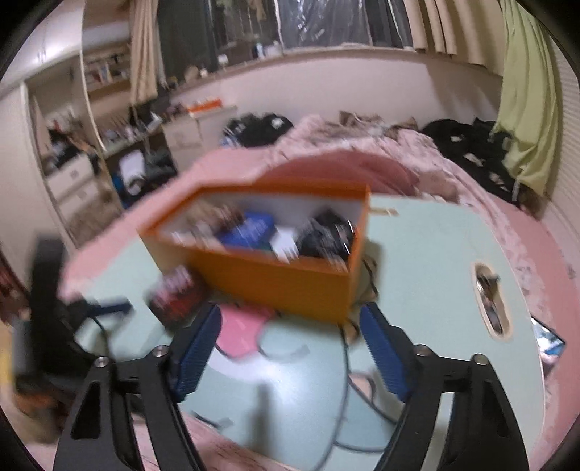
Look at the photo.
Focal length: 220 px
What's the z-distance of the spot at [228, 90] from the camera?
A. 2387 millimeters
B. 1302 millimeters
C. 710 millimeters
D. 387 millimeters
B
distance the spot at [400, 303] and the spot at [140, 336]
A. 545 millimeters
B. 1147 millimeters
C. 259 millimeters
C
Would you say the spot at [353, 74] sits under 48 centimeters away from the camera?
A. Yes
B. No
B
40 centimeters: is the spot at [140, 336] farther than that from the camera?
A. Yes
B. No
B
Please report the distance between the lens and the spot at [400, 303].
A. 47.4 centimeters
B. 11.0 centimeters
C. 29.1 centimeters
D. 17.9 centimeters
D
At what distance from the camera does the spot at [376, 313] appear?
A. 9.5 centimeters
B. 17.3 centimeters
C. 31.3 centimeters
A
